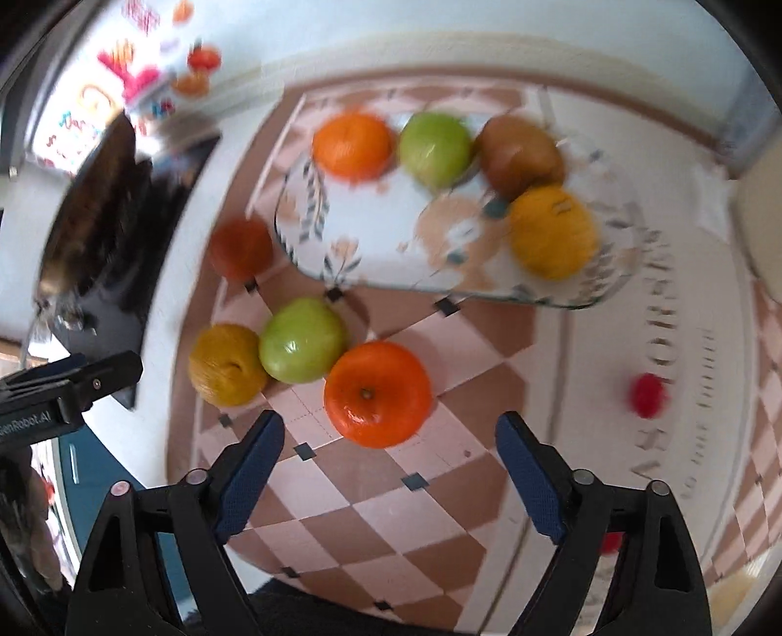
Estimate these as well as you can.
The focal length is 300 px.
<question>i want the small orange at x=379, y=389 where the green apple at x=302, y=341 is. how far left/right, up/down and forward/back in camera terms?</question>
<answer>4.5 centimetres left, 2.5 centimetres up and 1.6 centimetres forward</answer>
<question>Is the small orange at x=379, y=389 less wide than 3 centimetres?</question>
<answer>no</answer>
